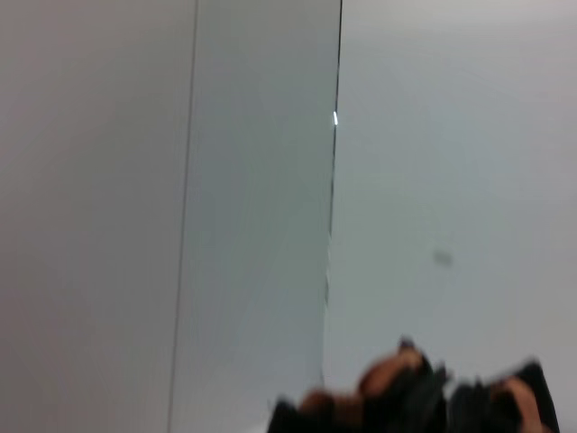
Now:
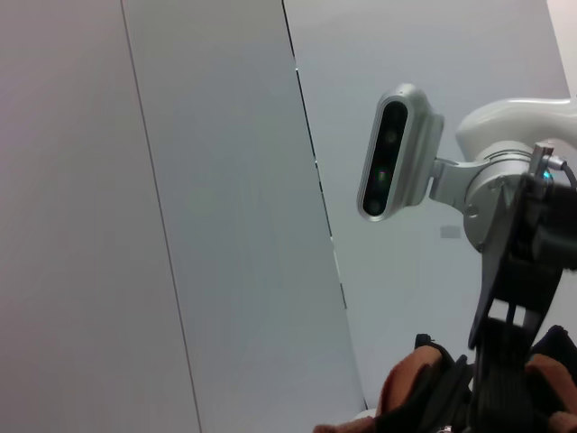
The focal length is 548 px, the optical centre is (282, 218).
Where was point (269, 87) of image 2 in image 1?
[308, 101]
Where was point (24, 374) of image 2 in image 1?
[30, 311]
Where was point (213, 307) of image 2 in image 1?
[208, 293]
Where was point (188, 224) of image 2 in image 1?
[206, 210]
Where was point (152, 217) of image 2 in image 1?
[176, 196]
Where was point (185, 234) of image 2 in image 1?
[200, 219]
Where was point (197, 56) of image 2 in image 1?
[252, 56]
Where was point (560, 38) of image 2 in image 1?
out of view
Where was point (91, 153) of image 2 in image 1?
[137, 123]
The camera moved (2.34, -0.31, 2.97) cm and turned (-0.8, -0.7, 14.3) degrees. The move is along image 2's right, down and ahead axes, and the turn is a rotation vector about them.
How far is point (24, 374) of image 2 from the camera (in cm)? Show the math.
Same point in image 1: (30, 311)
Lens distortion: small
With the camera's turn undone = (30, 311) rotated by (0.8, 0.7, -14.3) degrees = (68, 361)
Parallax in x = 68 - 24 = 44 px
Pixels from centre = 68 - 282 = -214 px
Depth = (focal length × move right - pixels from centre × move ahead) / parallax = (548 × 2.34 - (-214) × 2.97) / 44 = (1282.32 - (-635.58)) / 44 = 1917.9 / 44 = 43.6 cm
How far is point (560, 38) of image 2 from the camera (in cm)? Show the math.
Same point in image 1: out of view, so can't triangulate
Depth ≈ 78.5 cm
